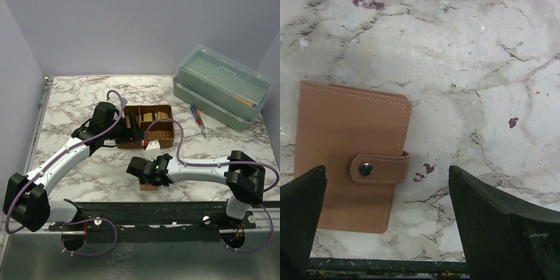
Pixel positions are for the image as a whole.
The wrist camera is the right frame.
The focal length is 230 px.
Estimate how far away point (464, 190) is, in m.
0.114
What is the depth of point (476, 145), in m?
0.190
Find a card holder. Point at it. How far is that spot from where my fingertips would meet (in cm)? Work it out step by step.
Where the fingertips would meet: at (386, 171), depth ~ 14.9 cm
Card holder: at (350, 154), depth ~ 16.1 cm
Forward = object depth - fingertip depth = 16.1 - 14.9 = 1.2 cm
Right of the fingertips ~ -2.5 cm
Down from the fingertips ~ -1.0 cm
Distance = sqrt(forward**2 + right**2 + down**2) = sqrt(1.2**2 + (-2.5)**2 + (-1.0)**2) = 2.9 cm
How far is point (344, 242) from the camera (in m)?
0.200
